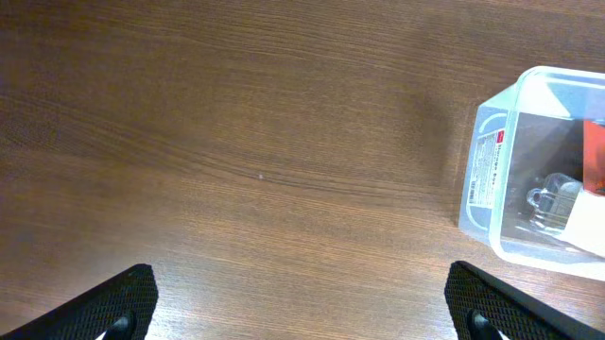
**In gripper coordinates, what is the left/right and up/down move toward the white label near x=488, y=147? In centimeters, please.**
19.2 cm to the right, 4.6 cm down

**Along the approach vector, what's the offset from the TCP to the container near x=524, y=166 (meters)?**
0.269 m

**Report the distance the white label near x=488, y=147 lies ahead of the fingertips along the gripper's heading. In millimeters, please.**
225 mm

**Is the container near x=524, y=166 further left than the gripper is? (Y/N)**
N

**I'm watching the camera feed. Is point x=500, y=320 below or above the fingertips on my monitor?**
below

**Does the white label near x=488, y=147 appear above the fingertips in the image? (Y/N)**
Y

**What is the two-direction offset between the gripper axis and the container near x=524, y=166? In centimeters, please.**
27.2 cm to the right, 8.8 cm down

